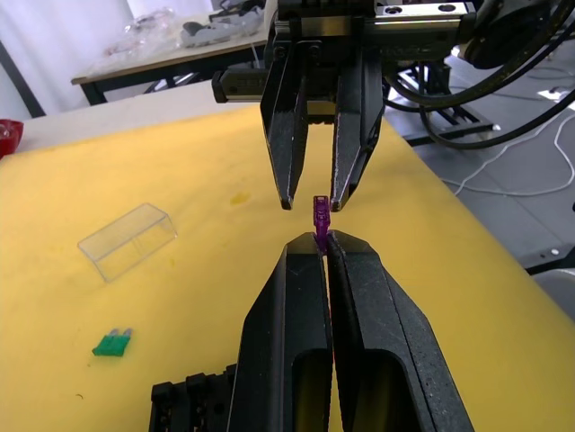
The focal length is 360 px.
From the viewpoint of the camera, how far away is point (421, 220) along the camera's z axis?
25.7 cm

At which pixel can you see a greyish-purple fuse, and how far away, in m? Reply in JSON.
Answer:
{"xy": [319, 214], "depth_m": 0.103}

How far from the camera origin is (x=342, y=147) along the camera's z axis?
120mm

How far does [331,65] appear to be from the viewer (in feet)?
0.512

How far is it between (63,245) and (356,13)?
320mm

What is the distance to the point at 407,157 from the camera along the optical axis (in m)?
0.326

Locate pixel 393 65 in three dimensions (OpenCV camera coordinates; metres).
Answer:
(0.048, -0.066, 0.155)

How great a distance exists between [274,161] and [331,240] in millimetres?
41

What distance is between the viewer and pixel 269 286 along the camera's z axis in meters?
0.076

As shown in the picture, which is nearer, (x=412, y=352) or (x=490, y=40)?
(x=412, y=352)

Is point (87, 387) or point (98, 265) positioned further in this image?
point (98, 265)

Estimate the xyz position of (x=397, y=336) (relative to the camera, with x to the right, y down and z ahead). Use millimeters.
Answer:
(20, 22, 62)

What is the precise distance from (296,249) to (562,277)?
217mm

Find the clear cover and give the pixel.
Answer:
[126, 240]

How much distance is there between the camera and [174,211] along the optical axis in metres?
0.332

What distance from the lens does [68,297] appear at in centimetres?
27.0

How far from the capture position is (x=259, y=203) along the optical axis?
0.313 metres

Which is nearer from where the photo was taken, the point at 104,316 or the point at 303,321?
the point at 303,321

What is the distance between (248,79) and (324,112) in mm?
43
